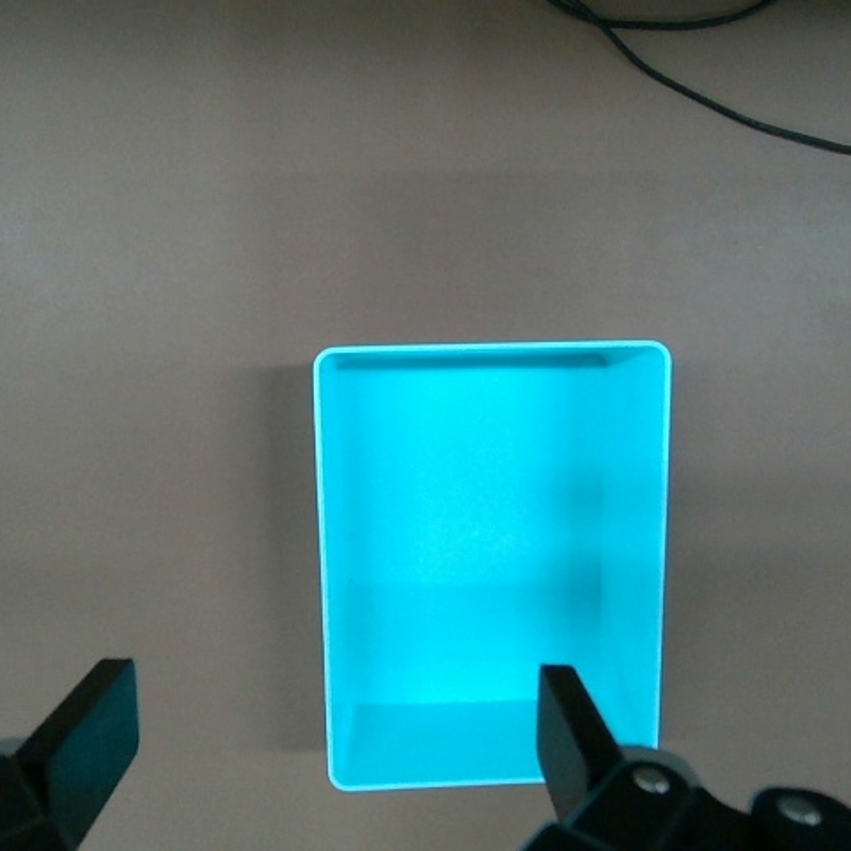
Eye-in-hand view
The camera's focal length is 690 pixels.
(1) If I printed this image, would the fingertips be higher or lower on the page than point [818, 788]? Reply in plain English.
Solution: The fingertips are higher in the image.
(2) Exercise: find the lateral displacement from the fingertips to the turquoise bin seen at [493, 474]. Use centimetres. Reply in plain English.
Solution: For the fingers to line up with the turquoise bin seen at [493, 474], the hand should shift 9.9 cm right.
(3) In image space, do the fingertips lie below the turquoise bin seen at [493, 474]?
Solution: Yes.
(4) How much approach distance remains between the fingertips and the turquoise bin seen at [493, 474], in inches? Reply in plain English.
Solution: The approach depth from the fingertips to the turquoise bin seen at [493, 474] is about 15.5 in.
